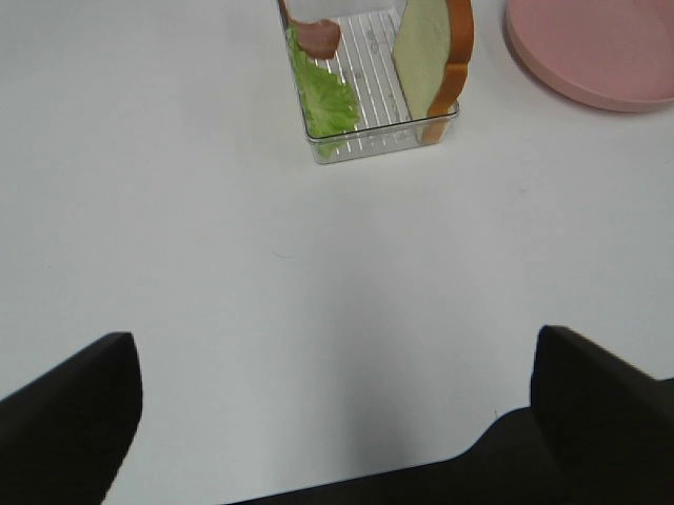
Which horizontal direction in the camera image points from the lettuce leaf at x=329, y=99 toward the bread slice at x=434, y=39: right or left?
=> Right.
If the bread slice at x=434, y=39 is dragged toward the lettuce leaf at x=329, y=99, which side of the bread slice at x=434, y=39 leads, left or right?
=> Left.
